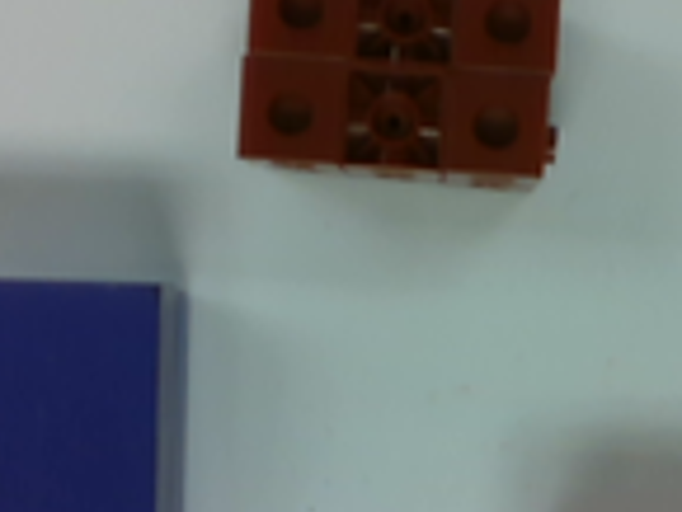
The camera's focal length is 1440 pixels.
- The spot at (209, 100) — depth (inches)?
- 12.1 inches
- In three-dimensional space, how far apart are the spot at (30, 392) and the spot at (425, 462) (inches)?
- 3.2 inches
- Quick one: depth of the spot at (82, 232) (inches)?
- 12.1 inches
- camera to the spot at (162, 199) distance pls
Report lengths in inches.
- 12.1 inches
